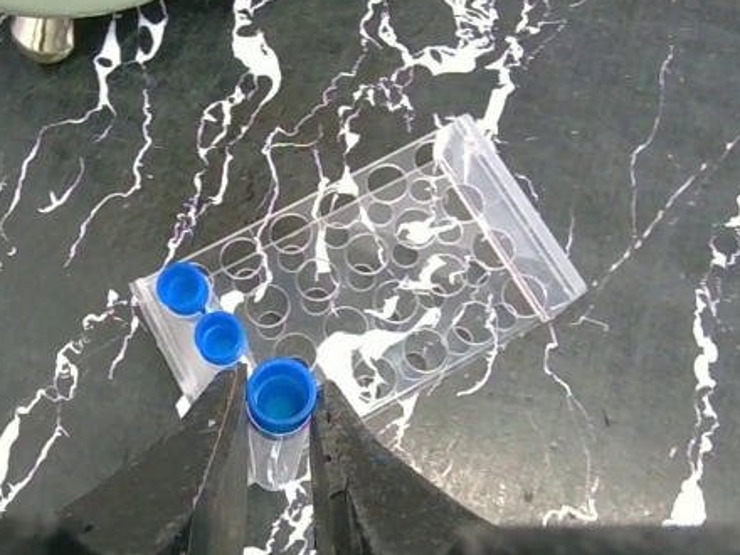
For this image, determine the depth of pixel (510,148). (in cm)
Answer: 30.1
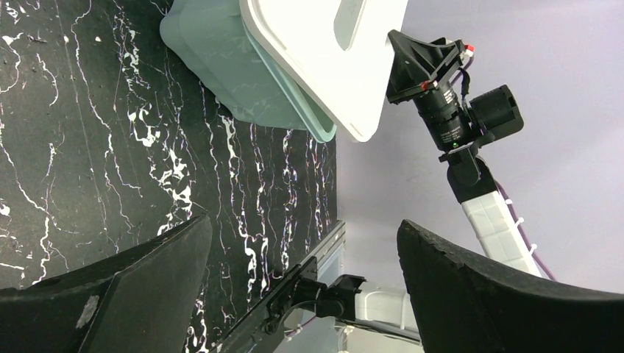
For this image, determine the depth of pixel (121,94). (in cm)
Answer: 30.9
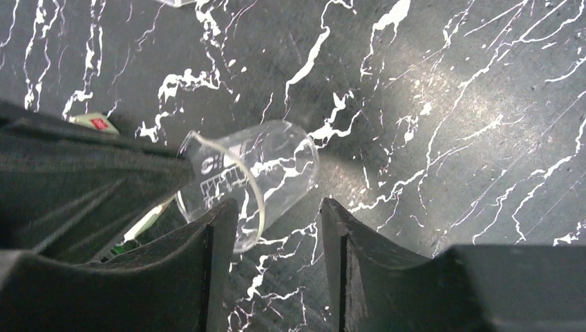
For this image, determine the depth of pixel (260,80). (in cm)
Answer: 24.2
